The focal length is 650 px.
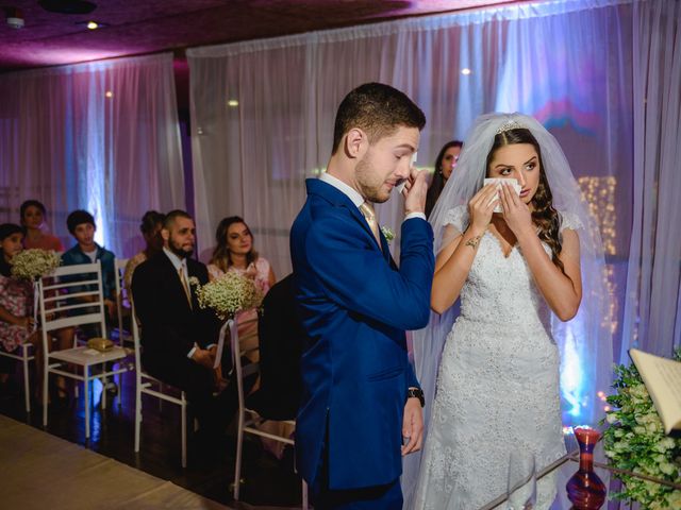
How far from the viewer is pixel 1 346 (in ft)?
17.0

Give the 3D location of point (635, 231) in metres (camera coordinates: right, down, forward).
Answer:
(1.85, -0.15, 4.05)

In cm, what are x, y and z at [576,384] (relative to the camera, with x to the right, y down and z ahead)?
(136, 75, 374)

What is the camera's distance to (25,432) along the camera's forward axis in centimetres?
363

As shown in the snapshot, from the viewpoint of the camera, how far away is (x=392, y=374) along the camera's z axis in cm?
165

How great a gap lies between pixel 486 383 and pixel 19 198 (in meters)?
8.35

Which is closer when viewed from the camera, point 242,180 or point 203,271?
point 203,271

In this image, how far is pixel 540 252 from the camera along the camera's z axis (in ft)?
7.23

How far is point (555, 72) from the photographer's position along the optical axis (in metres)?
4.43

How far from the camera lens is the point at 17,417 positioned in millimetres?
4723

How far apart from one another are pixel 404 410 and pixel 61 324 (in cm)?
373

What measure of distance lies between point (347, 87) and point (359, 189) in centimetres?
403

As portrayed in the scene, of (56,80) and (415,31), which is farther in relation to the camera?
(56,80)

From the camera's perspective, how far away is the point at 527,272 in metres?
2.40

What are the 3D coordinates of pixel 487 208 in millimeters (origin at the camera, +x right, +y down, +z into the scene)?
(510, -160, 2238)

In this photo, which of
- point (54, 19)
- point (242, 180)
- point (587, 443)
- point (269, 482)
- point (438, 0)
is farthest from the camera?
point (242, 180)

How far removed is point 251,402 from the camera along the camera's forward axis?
11.3 feet

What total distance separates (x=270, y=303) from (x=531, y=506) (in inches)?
76.7

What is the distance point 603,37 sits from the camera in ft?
13.8

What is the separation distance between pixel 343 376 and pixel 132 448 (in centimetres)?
306

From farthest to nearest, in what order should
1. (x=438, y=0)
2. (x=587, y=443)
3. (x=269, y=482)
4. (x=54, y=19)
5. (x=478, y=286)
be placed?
(x=54, y=19)
(x=438, y=0)
(x=269, y=482)
(x=478, y=286)
(x=587, y=443)

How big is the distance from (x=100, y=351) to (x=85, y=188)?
4.08 m

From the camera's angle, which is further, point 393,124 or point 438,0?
point 438,0
